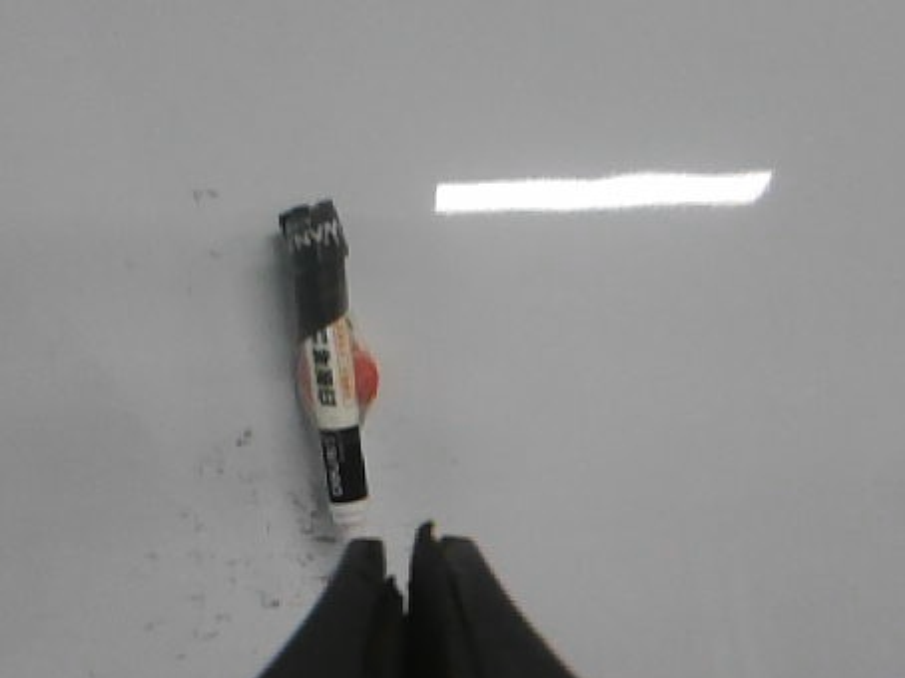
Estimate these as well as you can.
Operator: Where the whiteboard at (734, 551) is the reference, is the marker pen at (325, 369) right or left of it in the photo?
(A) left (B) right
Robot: A
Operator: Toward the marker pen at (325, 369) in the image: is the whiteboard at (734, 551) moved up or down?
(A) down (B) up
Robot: B
